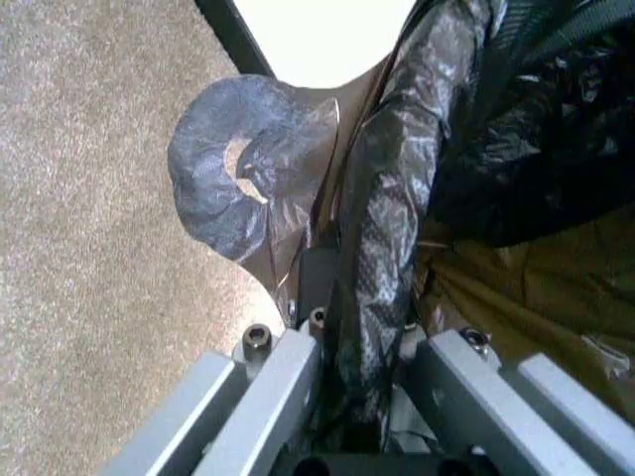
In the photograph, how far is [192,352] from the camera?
0.437 meters

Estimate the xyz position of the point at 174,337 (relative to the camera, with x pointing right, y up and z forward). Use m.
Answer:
(-0.182, -0.094, 0.415)

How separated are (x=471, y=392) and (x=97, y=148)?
0.388 m

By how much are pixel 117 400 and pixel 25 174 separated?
19.4 centimetres

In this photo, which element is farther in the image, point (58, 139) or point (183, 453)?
point (58, 139)

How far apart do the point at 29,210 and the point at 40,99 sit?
3.07 inches

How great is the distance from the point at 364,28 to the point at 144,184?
30.0 centimetres

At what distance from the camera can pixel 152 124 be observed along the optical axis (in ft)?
1.274

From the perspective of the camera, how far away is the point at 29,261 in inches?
11.39

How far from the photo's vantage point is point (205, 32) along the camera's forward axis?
44.9 cm

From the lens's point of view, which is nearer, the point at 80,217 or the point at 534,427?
the point at 534,427

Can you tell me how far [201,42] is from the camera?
443mm

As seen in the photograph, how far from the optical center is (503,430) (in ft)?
0.203

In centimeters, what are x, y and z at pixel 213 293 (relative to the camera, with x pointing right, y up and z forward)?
(-14.7, -5.8, 47.1)

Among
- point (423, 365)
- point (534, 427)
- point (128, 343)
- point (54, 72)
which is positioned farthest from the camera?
point (128, 343)

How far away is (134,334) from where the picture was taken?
371 mm

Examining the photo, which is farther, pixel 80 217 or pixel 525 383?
pixel 80 217

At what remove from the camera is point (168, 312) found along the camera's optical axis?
40.8 centimetres

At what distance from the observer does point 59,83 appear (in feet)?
1.011

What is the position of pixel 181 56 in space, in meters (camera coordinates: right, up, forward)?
(-0.174, 0.181, 0.418)

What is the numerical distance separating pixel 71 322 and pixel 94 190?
0.102 meters

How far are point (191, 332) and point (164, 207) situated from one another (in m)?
0.132

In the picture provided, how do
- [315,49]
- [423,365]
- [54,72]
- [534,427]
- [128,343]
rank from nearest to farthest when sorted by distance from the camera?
1. [534,427]
2. [423,365]
3. [54,72]
4. [128,343]
5. [315,49]
